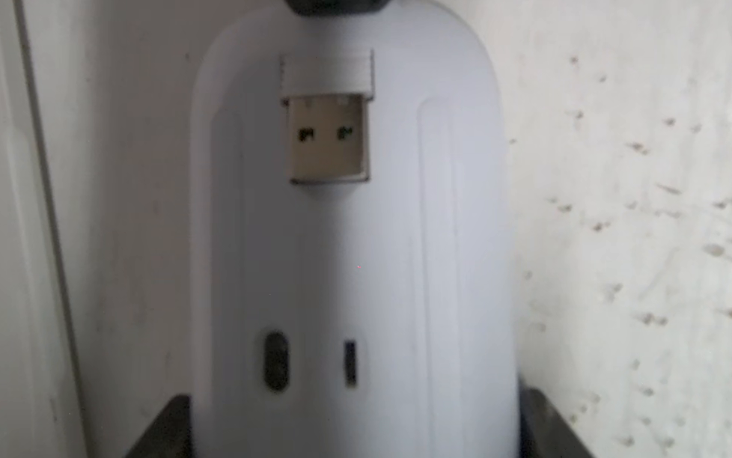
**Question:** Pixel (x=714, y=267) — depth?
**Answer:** 8.0 cm, roughly.

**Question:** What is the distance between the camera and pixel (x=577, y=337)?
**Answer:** 8.6 cm or so.

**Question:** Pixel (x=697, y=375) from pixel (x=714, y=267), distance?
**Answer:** Roughly 1.6 cm.

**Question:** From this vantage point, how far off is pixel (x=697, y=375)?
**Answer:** Its depth is about 8.4 cm.

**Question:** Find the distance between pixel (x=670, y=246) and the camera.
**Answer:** It's 8.0 cm away.

